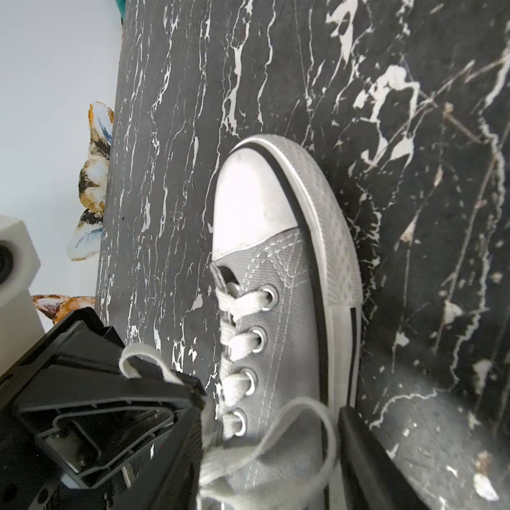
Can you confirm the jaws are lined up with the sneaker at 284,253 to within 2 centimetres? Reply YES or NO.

NO

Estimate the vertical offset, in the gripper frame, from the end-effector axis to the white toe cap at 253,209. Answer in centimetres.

It's 5.0 centimetres up.

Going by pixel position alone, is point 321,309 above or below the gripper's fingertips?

In the image, point 321,309 is above the gripper's fingertips.

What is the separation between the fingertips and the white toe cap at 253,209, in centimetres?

approx 7.8 centimetres

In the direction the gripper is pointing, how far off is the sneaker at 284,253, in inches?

1.6 inches more.

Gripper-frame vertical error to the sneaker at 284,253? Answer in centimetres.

It's 3.8 centimetres up in the gripper's frame.

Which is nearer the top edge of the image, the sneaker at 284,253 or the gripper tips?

The sneaker at 284,253 is nearer the top of the image than the gripper tips.

